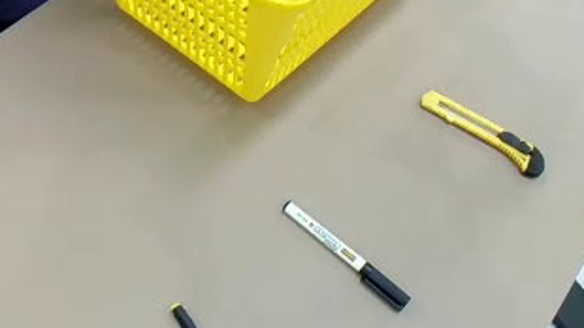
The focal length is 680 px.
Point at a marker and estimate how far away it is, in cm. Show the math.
Pixel: (375, 279)
Edges: (285, 204), (404, 305)
Size in the image = √((404 − 285)² + (305 − 204)²) = 156 px
Actual size ≈ 13.7 cm
Depth = focal length × actual size / size in the image = 680 × 13.7 / 156 = 59.7 cm
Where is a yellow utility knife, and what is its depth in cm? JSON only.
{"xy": [526, 157], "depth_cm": 64.5}
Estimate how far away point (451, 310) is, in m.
0.58
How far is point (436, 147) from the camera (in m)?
0.65
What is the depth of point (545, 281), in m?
0.60
